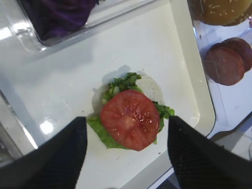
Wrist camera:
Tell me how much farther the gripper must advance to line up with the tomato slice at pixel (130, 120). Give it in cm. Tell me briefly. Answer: Approximately 9.7 cm.
